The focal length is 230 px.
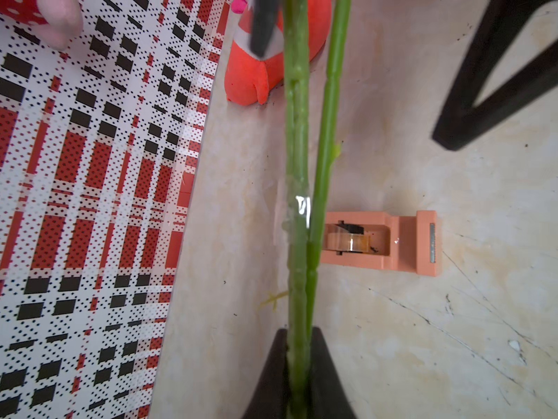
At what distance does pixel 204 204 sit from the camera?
0.431 meters

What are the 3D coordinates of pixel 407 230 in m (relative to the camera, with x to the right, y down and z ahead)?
(0.105, 0.016, 0.184)

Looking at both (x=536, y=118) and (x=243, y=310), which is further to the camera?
(x=243, y=310)

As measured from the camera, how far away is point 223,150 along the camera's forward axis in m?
0.425

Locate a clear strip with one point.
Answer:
(301,210)

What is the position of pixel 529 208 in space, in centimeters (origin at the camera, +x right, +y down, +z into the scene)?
(19.2, -0.1, 16.4)

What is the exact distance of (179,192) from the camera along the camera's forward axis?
0.495 metres

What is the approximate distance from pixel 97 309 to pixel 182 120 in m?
0.346

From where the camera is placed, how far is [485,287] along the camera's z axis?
0.569 feet

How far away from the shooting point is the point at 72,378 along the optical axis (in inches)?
14.95

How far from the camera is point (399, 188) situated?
0.740 ft

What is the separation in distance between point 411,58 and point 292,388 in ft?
0.978

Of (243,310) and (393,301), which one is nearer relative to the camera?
(393,301)

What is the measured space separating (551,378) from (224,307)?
1.104 ft

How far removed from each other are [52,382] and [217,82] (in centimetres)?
52.1

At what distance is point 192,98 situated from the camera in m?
0.508

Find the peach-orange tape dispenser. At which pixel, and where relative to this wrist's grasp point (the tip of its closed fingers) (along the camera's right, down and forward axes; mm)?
(404,243), offset (95, -24, 89)

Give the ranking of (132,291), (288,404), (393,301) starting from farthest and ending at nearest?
(132,291) > (393,301) > (288,404)

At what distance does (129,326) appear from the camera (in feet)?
1.441
